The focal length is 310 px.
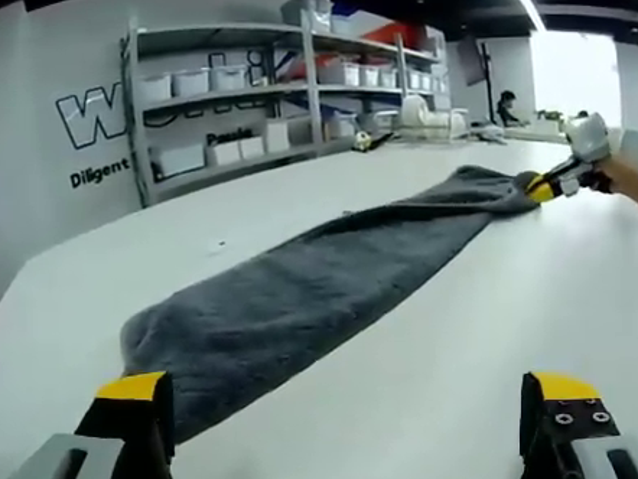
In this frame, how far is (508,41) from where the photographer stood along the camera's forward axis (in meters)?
4.099

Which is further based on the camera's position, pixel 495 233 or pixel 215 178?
pixel 215 178

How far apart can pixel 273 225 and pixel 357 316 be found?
0.985ft

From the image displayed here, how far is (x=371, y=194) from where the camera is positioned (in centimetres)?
61.0

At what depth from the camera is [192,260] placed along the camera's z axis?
413 mm

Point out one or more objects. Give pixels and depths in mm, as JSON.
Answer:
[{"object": "white table", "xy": [455, 375], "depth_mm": 168}, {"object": "grey towel", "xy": [311, 282], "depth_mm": 295}, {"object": "lettered wall", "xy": [95, 121], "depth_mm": 1829}]

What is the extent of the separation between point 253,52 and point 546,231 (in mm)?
3153

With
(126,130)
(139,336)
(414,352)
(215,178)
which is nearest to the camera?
(414,352)

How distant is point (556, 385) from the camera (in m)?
0.074

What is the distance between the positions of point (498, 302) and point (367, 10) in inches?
189.91

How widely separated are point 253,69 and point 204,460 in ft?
10.620

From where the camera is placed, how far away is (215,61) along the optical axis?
2430 mm

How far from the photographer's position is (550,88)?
3.843 metres

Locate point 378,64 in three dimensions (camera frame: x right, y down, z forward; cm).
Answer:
(79.9, -249.0, 377.0)

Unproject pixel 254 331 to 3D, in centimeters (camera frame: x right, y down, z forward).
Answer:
(-5.0, 7.0, 22.5)

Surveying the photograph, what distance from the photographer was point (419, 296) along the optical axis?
26.0 centimetres

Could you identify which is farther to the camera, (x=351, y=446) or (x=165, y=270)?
(x=165, y=270)

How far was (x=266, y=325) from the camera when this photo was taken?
0.757ft
